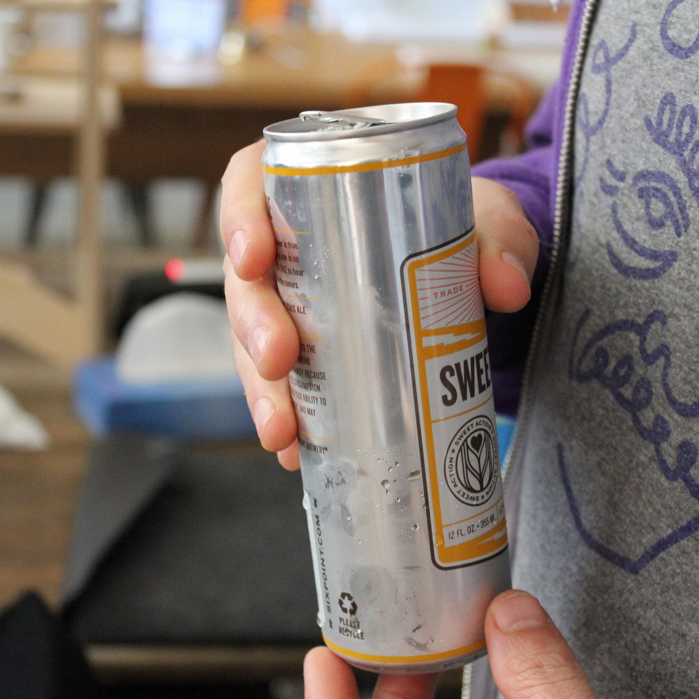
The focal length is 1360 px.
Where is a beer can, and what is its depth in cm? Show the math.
Position in the image: (388, 382)
Opposite edges: (365, 107), (421, 671)
Size in pixels = sqrt((421 - 365)**2 + (671 - 107)**2) = 567 px
Real size ~ 16.1 cm
Depth = focal length * real size / size in pixels = 1360 * 16.1 / 567 = 38.6 cm
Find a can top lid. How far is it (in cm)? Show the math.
Position in the image: (361, 122)
Opposite edges: (264, 133), (456, 109)
Size in pixels = sqrt((456 - 264)**2 + (133 - 109)**2) = 193 px
Real size ~ 5.5 cm
Depth = focal length * real size / size in pixels = 1360 * 5.5 / 193 = 38.8 cm
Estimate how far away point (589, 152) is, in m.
0.44
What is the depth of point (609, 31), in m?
0.42
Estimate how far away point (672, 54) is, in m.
0.40
